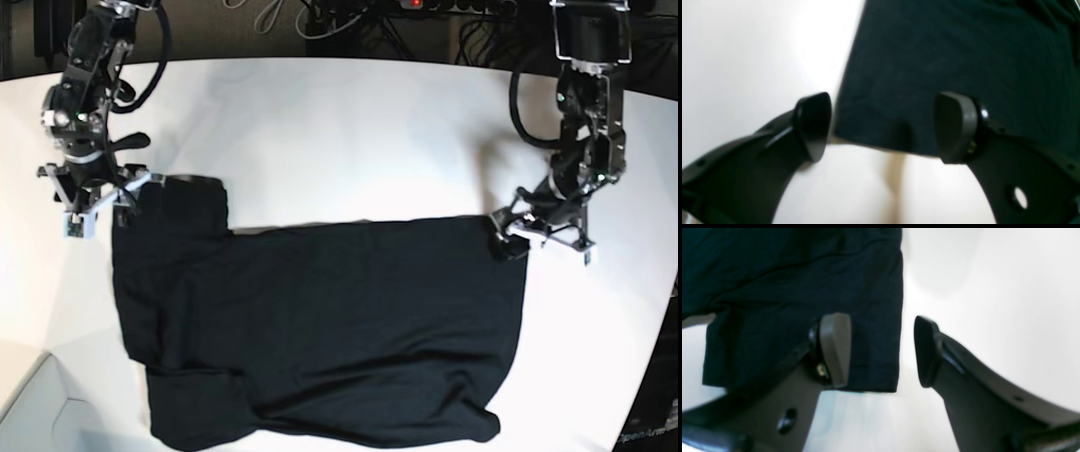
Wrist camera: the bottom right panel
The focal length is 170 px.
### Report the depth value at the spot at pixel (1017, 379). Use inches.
7.5 in

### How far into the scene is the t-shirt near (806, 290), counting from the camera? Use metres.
0.167 m

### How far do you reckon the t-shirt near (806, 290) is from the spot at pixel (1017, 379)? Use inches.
9.8 in

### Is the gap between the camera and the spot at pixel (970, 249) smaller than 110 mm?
no

